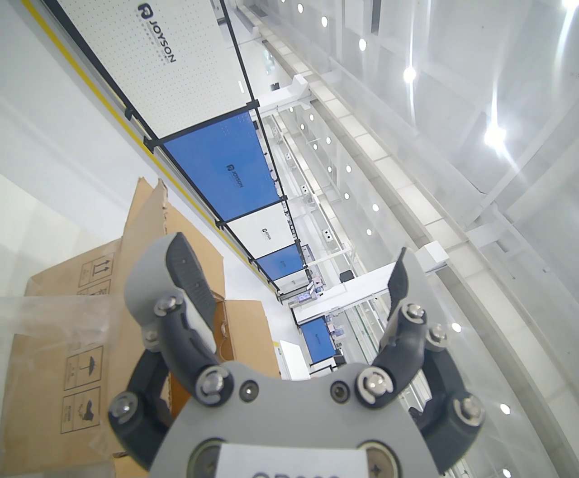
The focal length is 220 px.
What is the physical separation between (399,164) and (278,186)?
159.92 inches

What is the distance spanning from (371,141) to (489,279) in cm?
445.4

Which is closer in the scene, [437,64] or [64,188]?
[64,188]

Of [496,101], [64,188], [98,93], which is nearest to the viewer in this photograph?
[64,188]

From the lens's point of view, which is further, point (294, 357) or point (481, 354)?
point (481, 354)

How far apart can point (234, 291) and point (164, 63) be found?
8.764 ft

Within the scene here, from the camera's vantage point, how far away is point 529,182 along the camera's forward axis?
10.601 ft

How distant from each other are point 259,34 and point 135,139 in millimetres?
8188

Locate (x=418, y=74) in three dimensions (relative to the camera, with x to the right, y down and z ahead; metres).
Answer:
(2.557, -3.456, 4.296)

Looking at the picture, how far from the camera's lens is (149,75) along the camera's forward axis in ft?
5.641

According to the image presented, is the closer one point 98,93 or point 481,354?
point 98,93

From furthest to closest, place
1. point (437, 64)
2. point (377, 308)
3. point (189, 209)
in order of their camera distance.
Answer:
point (377, 308) > point (437, 64) > point (189, 209)

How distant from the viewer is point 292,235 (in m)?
4.471

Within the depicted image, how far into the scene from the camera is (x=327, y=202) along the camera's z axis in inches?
297.20

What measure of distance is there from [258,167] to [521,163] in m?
4.157

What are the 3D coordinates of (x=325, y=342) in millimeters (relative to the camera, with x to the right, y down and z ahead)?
(927, 3131, 6489)

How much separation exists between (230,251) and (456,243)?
4.842 m

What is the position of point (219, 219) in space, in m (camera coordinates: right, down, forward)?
(-1.214, -0.316, 3.464)

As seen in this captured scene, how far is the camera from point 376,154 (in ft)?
19.431

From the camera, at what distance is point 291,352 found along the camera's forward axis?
1.839 metres

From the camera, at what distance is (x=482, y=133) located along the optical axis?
12.190ft

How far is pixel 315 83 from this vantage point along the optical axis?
6.915 metres

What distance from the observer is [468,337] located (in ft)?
15.528
